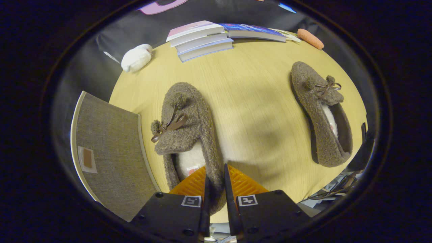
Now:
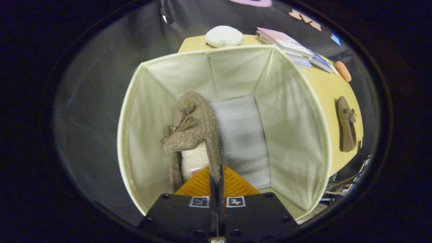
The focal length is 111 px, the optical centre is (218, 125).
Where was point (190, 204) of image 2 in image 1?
on the gripper
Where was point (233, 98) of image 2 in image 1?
hidden
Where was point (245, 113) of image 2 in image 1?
hidden
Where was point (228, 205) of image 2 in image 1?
on the gripper
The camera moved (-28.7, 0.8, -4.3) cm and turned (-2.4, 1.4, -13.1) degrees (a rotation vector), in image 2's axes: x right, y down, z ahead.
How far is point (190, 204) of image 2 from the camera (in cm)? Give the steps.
Same point in image 1: it moves with the camera, so can't triangulate
Depth ≈ 5.6 cm
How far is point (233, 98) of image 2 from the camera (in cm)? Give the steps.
Same point in image 1: hidden, so can't triangulate
Depth ≈ 25.1 cm
